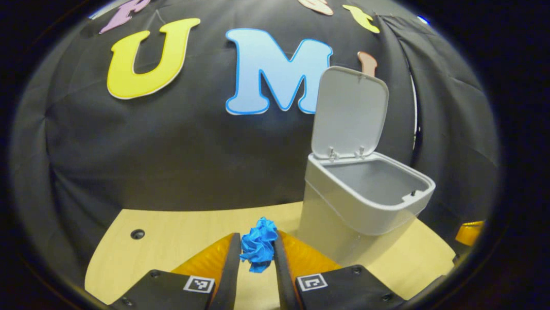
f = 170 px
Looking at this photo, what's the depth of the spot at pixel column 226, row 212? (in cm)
roughly 52.5 cm
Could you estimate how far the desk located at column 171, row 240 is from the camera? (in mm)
roughly 351 mm
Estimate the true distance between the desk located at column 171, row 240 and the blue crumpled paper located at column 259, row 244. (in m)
roughly 0.414 m
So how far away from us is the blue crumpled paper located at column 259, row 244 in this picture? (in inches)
roughly 4.8 in
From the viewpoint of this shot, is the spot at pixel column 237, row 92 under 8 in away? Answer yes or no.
no
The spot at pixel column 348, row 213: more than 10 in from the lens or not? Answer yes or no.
no
